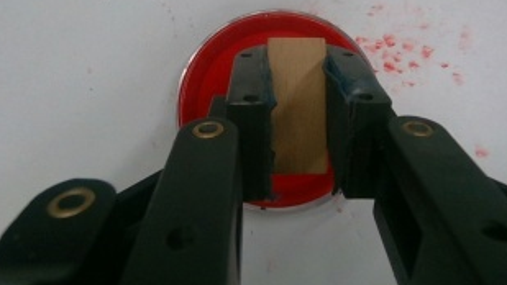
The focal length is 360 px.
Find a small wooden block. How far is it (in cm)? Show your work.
Pixel: (296, 54)
Edge pixels: (296, 38), (296, 172)
Size in the image = 172 - 38 = 134 px
True size ≈ 3.9 cm
Depth = focal length · true size / size in the image = 360 · 3.9 / 134 = 10.5 cm
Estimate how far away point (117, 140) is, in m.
0.154
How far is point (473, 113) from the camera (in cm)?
14.7
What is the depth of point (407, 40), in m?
0.154
